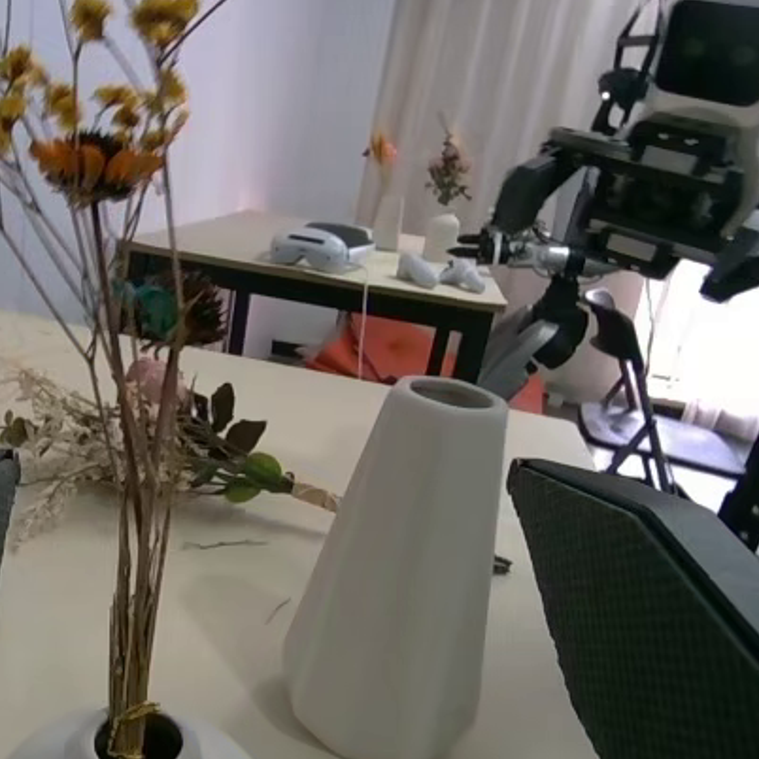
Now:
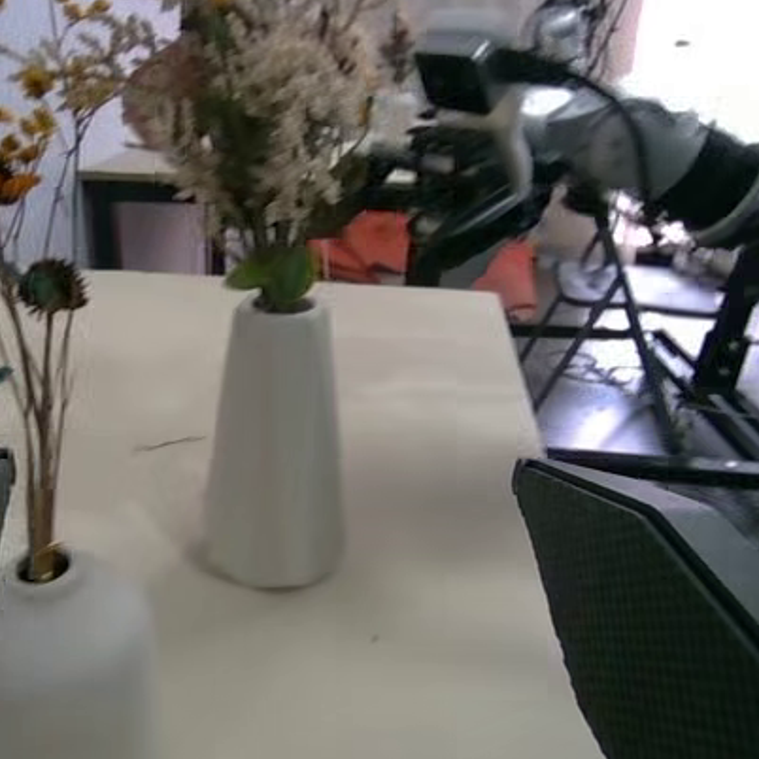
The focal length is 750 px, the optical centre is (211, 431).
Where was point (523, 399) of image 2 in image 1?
hidden
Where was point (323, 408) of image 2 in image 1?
[490, 539]
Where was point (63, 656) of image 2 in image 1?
out of view
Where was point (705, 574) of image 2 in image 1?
on the gripper
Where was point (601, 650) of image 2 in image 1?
on the gripper
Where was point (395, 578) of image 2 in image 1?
out of view
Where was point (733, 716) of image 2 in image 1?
on the gripper
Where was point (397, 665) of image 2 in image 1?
out of view
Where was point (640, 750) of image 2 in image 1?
on the gripper
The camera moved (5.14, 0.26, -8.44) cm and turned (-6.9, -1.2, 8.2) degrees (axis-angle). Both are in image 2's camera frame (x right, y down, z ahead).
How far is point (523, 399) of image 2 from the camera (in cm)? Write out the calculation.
In image 1: hidden, so can't triangulate
Estimated depth ≈ 58.8 cm
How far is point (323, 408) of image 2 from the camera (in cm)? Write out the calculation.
In image 1: (490, 539)
Lens distortion: small
Corrected for the turn = (490, 539) rotated by (6.9, 1.2, -8.2) degrees = (512, 407)
Disparity in x = 512 - 323 = 189 px
Pixels from centre = 512 - 211 = 301 px
Depth = (focal length * move right - pixels from centre * move ahead) / disparity = (750 * 5.14 - 301 * (-8.44)) / 189 = (3855 - (-2540.44)) / 189 = 6395.44 / 189 = 33.8 cm
